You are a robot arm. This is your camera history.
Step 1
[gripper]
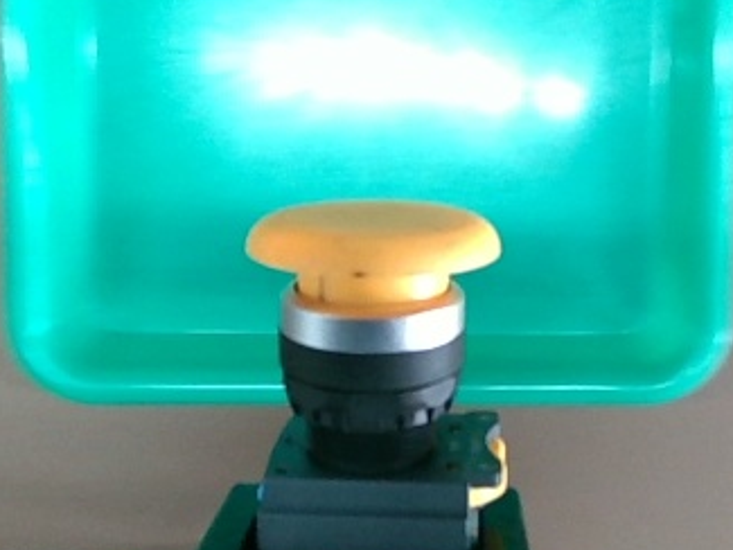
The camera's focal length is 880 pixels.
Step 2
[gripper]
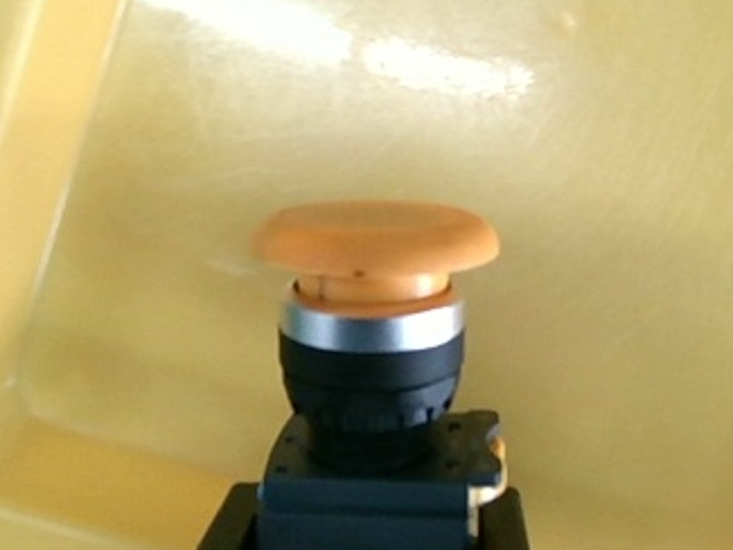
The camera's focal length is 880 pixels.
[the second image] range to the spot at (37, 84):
20.4 cm
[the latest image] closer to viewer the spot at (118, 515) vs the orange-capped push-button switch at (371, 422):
the orange-capped push-button switch at (371, 422)
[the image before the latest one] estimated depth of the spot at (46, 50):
30.5 cm
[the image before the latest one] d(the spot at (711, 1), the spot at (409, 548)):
23.7 cm
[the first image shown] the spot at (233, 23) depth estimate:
31.6 cm
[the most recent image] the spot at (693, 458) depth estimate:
24.4 cm
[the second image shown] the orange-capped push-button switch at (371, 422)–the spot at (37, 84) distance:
12.1 cm
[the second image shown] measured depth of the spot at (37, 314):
23.1 cm
